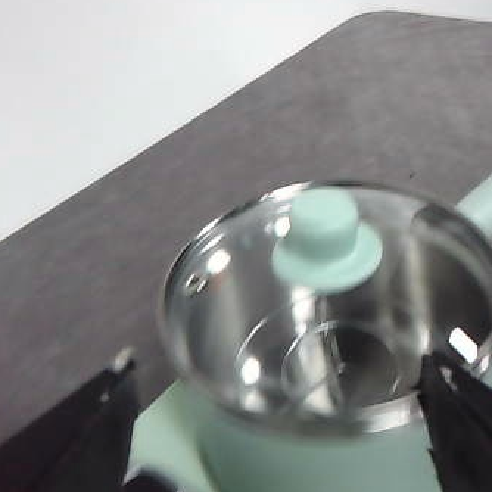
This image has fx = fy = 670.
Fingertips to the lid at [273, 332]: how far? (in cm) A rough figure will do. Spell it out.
twenty-four centimetres

